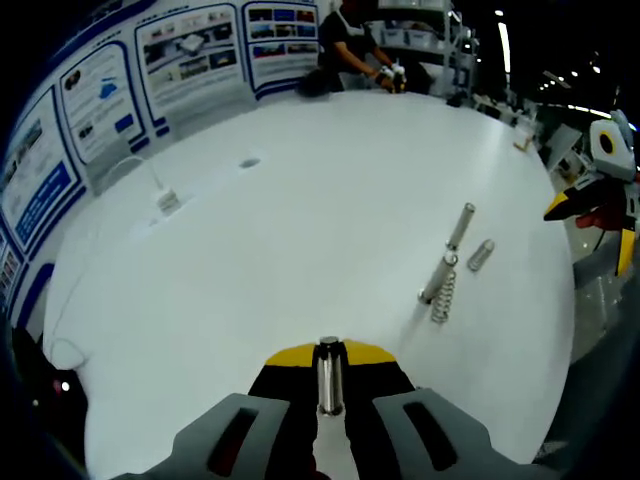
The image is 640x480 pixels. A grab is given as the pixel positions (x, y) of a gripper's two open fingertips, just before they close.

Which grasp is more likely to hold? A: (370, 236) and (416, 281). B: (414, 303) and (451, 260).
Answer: B

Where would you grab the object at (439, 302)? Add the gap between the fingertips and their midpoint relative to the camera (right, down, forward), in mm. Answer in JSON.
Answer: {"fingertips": [[425, 264], [455, 293]], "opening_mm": 36, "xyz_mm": [94, 27, 153]}

